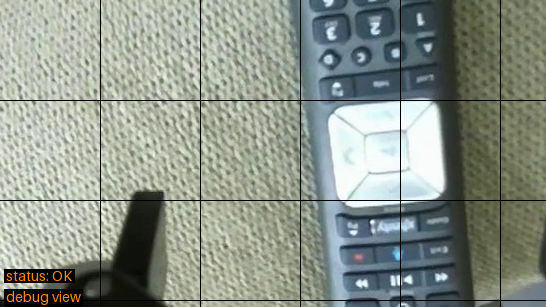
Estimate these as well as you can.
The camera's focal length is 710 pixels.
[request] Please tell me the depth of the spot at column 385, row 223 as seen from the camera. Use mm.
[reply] Depth: 221 mm.
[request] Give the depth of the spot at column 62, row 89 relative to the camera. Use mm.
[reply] Roughly 249 mm.
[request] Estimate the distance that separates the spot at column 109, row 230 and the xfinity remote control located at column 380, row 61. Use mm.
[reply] Somewhere around 116 mm.
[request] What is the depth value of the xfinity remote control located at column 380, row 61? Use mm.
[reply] Around 210 mm.
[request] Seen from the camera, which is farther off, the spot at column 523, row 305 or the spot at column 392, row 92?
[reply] I'd go with the spot at column 523, row 305.
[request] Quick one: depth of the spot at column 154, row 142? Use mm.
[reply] 246 mm.
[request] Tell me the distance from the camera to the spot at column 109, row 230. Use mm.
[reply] Depth: 256 mm.
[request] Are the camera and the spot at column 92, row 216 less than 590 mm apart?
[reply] yep
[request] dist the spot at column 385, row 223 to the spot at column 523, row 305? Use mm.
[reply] Around 531 mm.
